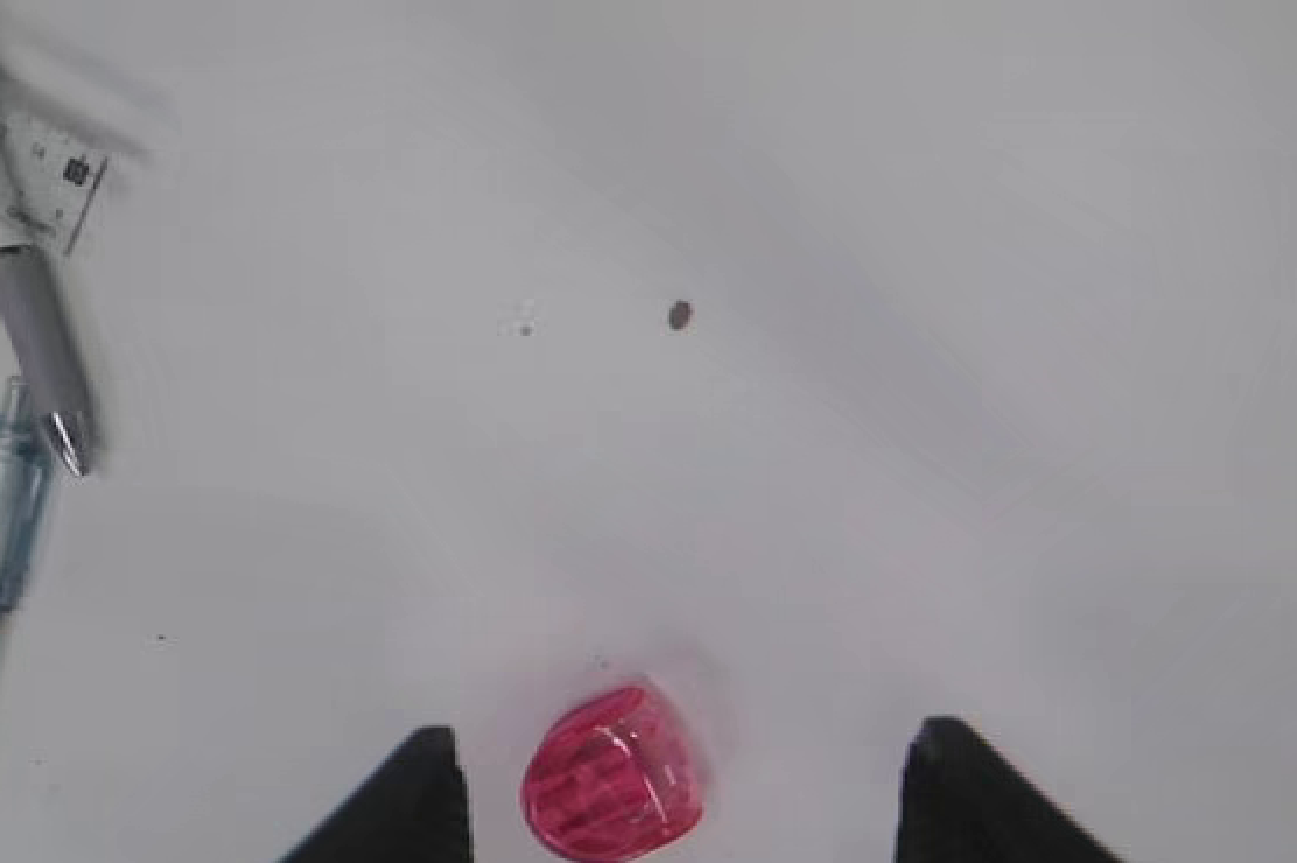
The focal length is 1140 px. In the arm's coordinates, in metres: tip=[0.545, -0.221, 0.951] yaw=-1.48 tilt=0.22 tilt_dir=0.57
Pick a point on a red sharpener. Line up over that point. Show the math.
Red sharpener: at (614, 777)
Spot straight below the gripper: (733, 468)
Gap right in the picture ≈ -0.028 m
Gap up in the picture ≈ -0.073 m
Picture right, in the arm's axes = (cos(yaw), sin(yaw)) = (cos(-1.48), sin(-1.48)) = (0.091, -0.996)
Picture up, in the arm's axes = (-sin(yaw), cos(yaw)) = (0.996, 0.091)
Move = gap right · picture right + gap up · picture up = -0.028 · (0.091, -0.996) + (-0.073) · (0.996, 0.091) = (-0.075, 0.021) m
New position = tip + move = (0.545, -0.221) + (-0.075, 0.021) = (0.470, -0.200) m
Length of the move = √((-0.075)² + 0.021²) = 0.078 m
Lined up before moving (within 0.02 m)? 0.078 ≥ 0.02, so no
